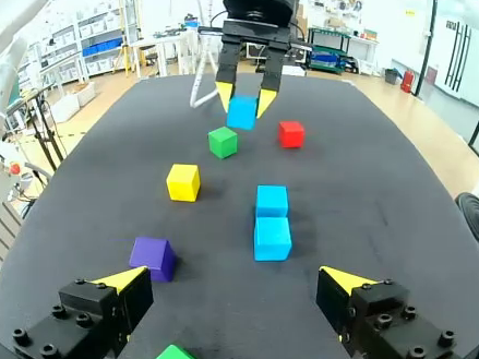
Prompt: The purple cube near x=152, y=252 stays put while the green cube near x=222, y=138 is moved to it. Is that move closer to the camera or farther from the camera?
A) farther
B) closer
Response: B

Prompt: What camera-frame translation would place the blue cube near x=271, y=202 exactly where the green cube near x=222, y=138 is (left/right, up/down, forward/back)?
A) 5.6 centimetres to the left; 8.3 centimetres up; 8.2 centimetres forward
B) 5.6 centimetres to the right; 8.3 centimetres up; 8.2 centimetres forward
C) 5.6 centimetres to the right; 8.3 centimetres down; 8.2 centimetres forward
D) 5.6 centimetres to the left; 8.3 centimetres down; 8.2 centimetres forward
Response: A

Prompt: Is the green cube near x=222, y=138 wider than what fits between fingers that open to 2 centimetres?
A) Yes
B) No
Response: A

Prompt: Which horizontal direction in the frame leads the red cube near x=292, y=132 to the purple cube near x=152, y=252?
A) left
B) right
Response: A

